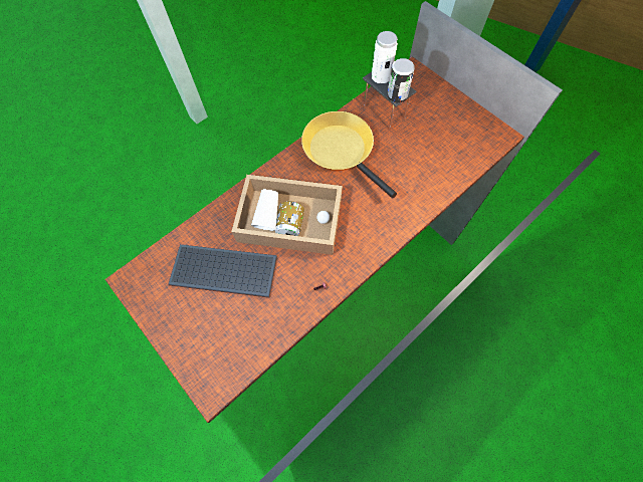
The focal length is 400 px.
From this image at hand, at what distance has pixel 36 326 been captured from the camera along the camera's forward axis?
208.3 cm

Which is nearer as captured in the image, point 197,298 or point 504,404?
point 197,298

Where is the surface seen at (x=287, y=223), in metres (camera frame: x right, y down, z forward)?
(-0.099, -0.052, 1.182)

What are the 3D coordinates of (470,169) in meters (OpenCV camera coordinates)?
(0.497, -0.239, 1.343)

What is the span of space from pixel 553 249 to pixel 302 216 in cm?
166.5

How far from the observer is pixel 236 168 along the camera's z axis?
246.6 centimetres

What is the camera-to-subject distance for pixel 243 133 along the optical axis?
2575mm

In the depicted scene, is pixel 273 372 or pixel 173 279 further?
pixel 273 372

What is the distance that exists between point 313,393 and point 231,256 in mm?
1023

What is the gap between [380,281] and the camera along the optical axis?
2156 mm

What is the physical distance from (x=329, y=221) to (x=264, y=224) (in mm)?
217

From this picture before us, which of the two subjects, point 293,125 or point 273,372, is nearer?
point 273,372

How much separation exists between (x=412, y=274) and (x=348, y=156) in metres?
1.012

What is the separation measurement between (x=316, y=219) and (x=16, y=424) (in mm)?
1809

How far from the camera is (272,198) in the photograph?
1180 millimetres

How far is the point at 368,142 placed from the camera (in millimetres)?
1364

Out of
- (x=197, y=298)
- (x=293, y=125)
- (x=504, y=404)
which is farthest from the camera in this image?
(x=293, y=125)

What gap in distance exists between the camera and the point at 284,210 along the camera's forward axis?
120.0 centimetres

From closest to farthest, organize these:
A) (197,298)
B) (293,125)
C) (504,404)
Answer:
1. (197,298)
2. (504,404)
3. (293,125)

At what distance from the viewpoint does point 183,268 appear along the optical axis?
1195mm

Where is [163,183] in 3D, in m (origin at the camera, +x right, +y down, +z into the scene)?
(-0.954, -0.348, 2.429)

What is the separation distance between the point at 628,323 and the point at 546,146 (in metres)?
1.119

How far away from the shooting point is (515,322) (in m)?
2.057
